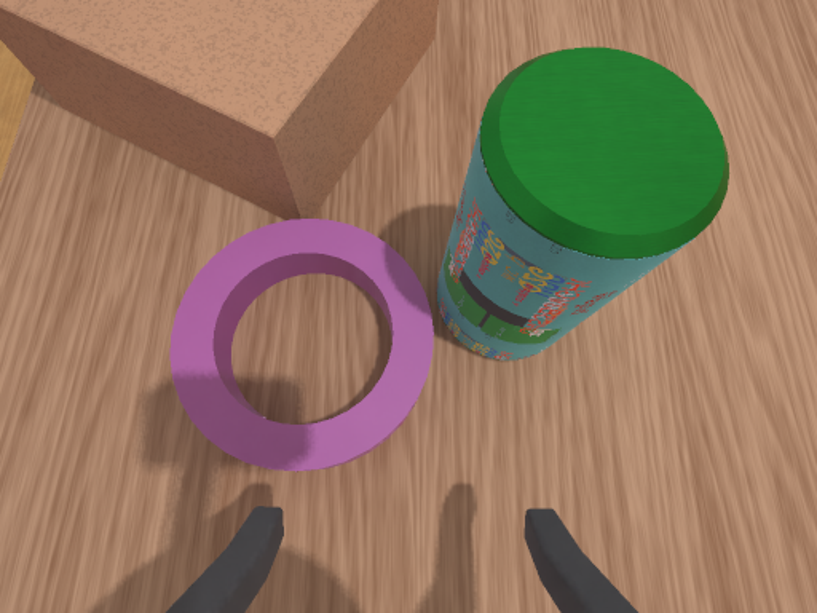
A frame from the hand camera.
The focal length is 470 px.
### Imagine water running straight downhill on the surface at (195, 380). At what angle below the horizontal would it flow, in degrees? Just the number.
0

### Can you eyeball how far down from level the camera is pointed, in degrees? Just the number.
71

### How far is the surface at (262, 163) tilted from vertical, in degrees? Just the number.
0

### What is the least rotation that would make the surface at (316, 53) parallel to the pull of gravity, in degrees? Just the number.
90

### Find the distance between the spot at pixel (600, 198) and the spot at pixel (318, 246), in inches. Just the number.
5.2

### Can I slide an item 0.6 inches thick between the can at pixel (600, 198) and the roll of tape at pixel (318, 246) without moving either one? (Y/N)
N

